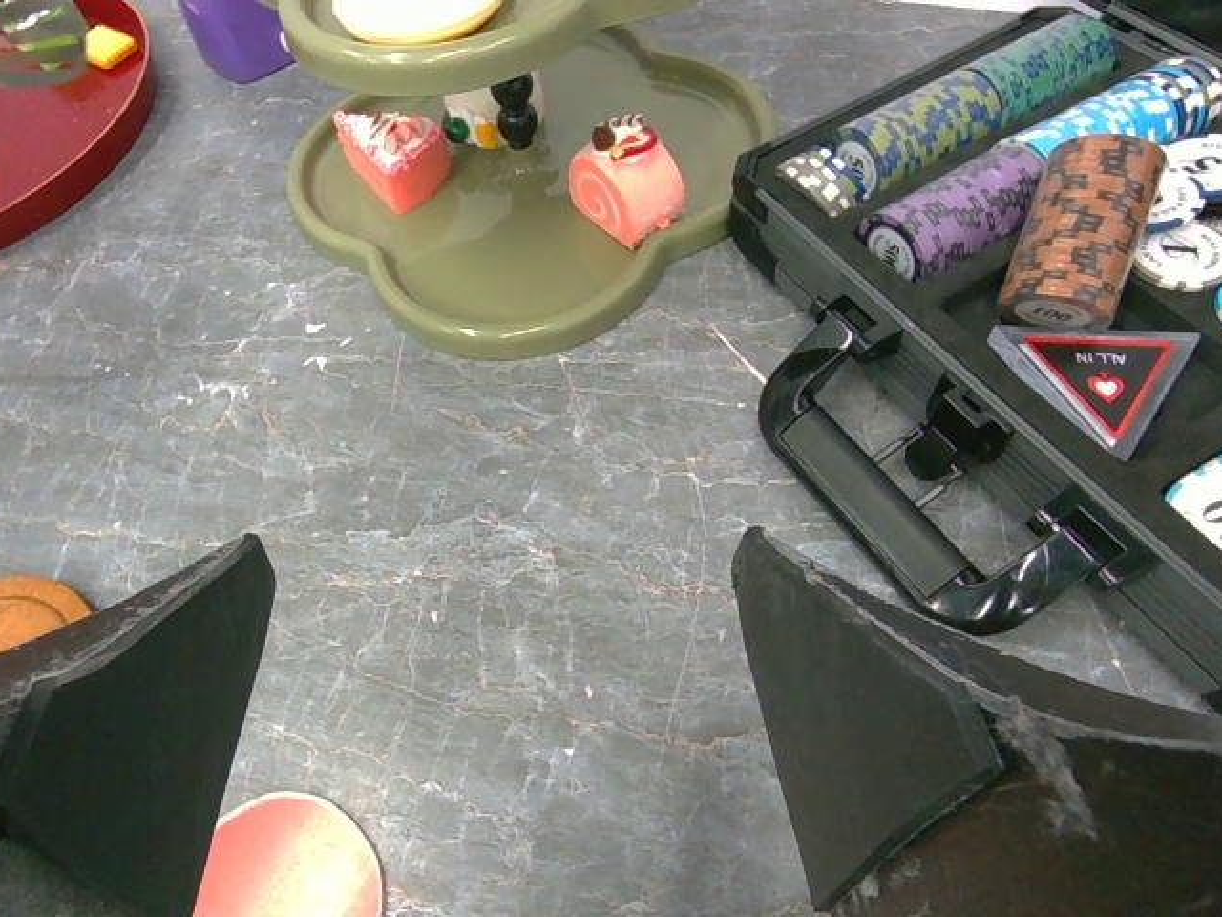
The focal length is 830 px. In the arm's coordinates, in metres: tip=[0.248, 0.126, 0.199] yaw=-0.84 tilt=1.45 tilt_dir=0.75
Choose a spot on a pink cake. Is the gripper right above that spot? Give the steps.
Pink cake: at (629, 191)
Going straight down, the gripper lands at: (577, 773)
Gap right in the image: about 0.041 m
Gap up in the image: about 0.264 m
Image right, in the arm's axes = (cos(yaw), sin(yaw)) = (cos(-0.84), sin(-0.84)) = (0.667, -0.745)
Image up, in the arm's axes = (-sin(yaw), cos(yaw)) = (0.745, 0.667)
Move = gap right * image right + gap up * image up = 0.041 * (0.667, -0.745) + 0.264 * (0.745, 0.667) = (0.224, 0.146) m
New position = tip + move = (0.248, 0.126) + (0.224, 0.146) = (0.472, 0.272) m
Length of the move = sqrt(0.224^2 + 0.146^2) = 0.267 m
Lined up (within 0.02 m)? 0.267 >= 0.02, so no
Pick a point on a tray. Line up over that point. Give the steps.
Tray: at (455, 256)
Going straight down, the gripper lands at: (577, 773)
Gap right in the image: about -0.054 m
Gap up in the image: about 0.270 m
Image right, in the arm's axes = (cos(yaw), sin(yaw)) = (cos(-0.84), sin(-0.84)) = (0.667, -0.745)
Image up, in the arm's axes = (-sin(yaw), cos(yaw)) = (0.745, 0.667)
Move = gap right * image right + gap up * image up = -0.054 * (0.667, -0.745) + 0.270 * (0.745, 0.667) = (0.165, 0.220) m
New position = tip + move = (0.248, 0.126) + (0.165, 0.220) = (0.413, 0.346) m
Length of the move = sqrt(0.165^2 + 0.220^2) = 0.275 m
Lined up before moving (within 0.02 m)? 0.275 >= 0.02, so no
